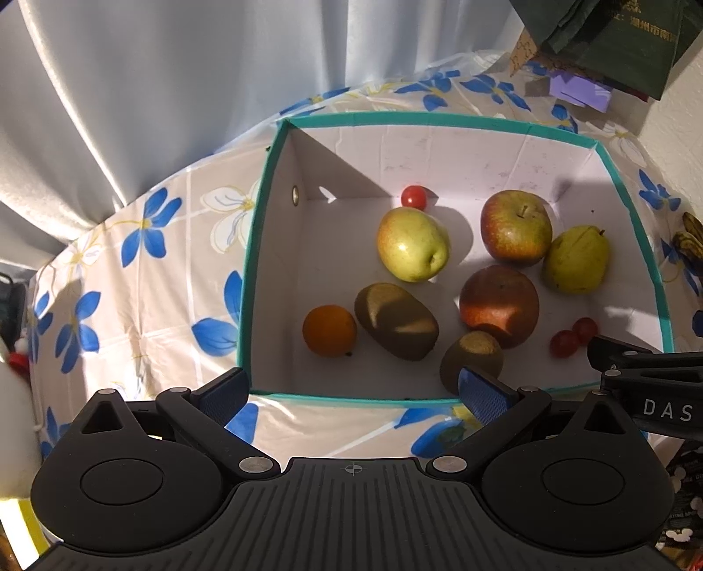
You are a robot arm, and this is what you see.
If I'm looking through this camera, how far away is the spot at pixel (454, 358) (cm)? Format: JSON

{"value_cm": 21.1}

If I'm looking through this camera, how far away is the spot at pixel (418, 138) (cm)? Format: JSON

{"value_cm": 25.3}

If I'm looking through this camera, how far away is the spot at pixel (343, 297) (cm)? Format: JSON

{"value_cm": 28.8}

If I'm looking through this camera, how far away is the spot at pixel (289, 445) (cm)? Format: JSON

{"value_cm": 24.3}

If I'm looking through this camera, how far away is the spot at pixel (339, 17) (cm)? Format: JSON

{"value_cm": 30.3}

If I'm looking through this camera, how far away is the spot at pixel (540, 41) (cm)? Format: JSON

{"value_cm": 23.0}

